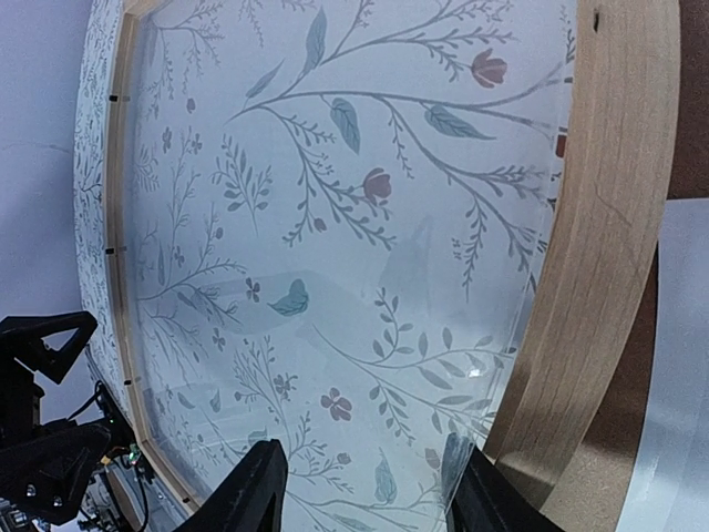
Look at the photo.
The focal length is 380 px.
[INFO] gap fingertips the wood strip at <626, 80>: 4.3 in.
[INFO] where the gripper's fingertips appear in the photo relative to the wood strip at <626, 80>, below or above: Below.
